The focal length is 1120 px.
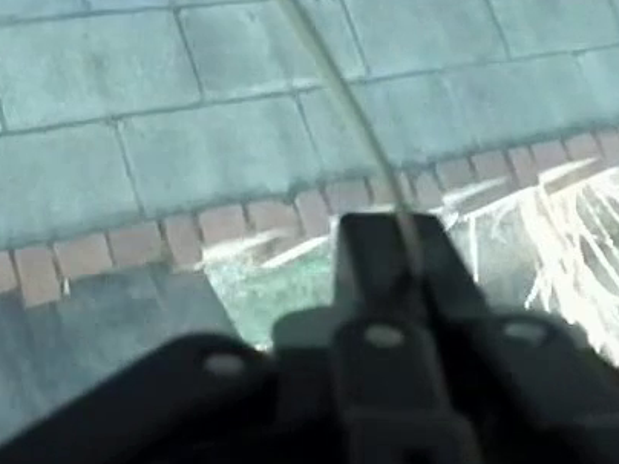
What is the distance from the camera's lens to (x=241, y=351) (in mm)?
123

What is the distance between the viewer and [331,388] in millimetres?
123

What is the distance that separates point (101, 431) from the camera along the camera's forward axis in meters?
0.11

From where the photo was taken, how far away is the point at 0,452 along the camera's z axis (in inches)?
4.09

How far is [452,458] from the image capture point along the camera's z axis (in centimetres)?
10.1
